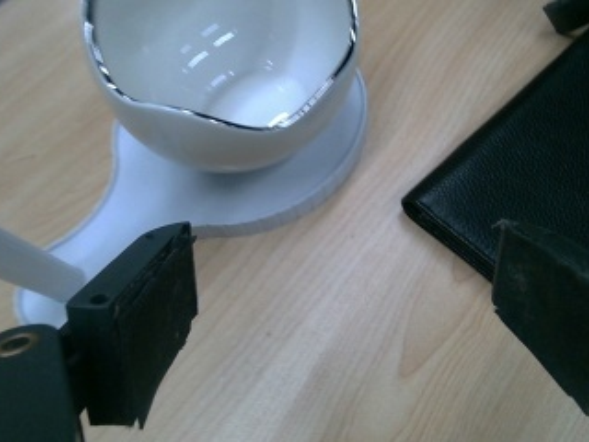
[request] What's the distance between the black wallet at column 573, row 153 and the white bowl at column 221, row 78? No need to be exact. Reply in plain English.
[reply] Between the black wallet at column 573, row 153 and the white bowl at column 221, row 78, the distance is 214 mm.
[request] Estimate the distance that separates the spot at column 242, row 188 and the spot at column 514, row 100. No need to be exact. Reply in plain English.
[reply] distance from the spot at column 242, row 188 to the spot at column 514, row 100 is roughly 170 mm
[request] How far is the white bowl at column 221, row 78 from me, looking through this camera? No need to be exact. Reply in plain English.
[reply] The estimated depth of the white bowl at column 221, row 78 from the camera is 263 mm.
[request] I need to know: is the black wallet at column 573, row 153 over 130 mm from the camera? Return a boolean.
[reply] true
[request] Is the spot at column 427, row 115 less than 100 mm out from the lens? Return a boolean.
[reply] false
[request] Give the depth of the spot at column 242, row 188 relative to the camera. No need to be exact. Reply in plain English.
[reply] The distance between the lens and the spot at column 242, row 188 is 236 mm.
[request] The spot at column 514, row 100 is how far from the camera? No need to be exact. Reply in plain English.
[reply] The camera sees the spot at column 514, row 100 at a depth of 233 mm.
